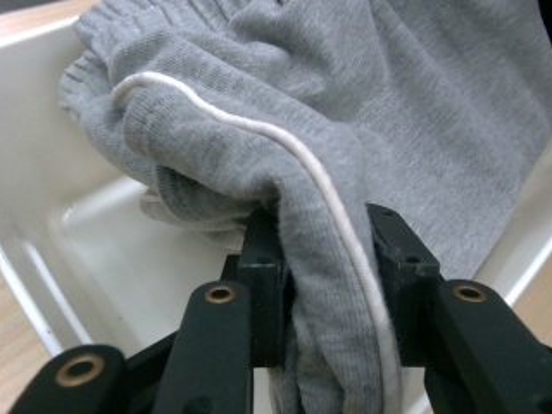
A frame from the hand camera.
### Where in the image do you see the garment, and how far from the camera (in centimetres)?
(332, 163), 8.1 cm

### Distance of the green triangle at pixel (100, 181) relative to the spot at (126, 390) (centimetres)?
Not in view

